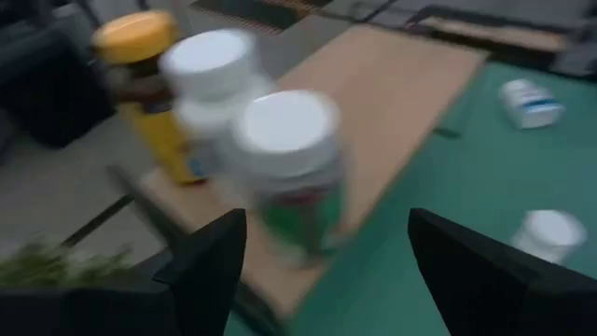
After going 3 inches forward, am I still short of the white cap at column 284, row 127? No.
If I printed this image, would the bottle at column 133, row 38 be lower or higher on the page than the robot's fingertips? Higher.
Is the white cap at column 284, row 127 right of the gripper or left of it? Left.
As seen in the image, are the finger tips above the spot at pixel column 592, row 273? Yes.
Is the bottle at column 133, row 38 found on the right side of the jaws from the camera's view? No.
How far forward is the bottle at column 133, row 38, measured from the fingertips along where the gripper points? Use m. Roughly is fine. Approx. 0.11 meters.
